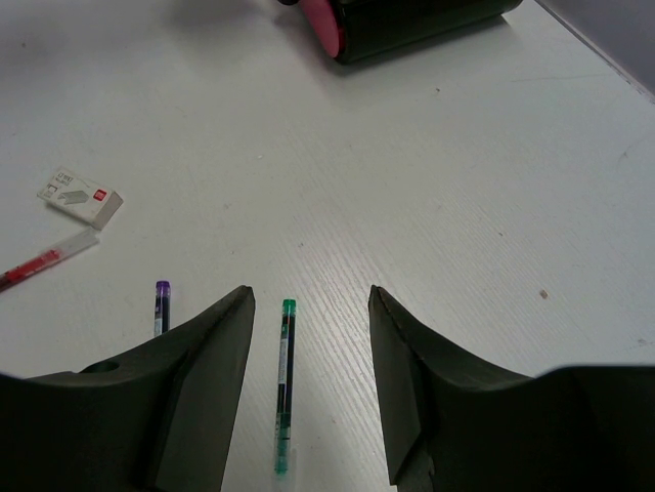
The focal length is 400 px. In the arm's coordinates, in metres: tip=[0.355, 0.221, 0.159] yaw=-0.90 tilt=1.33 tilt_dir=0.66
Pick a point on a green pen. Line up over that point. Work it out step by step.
Green pen: at (285, 379)
Spot straight below the gripper: (313, 363)
Error right in the picture ≈ -0.019 m
Error up in the picture ≈ -0.011 m
Picture right, in the arm's axes = (cos(yaw), sin(yaw)) = (cos(-0.90), sin(-0.90)) = (0.622, -0.783)
Picture up, in the arm's axes = (-sin(yaw), cos(yaw)) = (0.783, 0.622)
Move = error right × picture right + error up × picture up = -0.019 × (0.622, -0.783) + (-0.011) × (0.783, 0.622) = (-0.020, 0.008) m
Target = tip + move = (0.355, 0.221) + (-0.020, 0.008) = (0.335, 0.229) m
Length of the move = √((-0.020)² + 0.008²) = 0.022 m
Lined up before the move (within 0.02 m)? 0.022 ≥ 0.02, so no
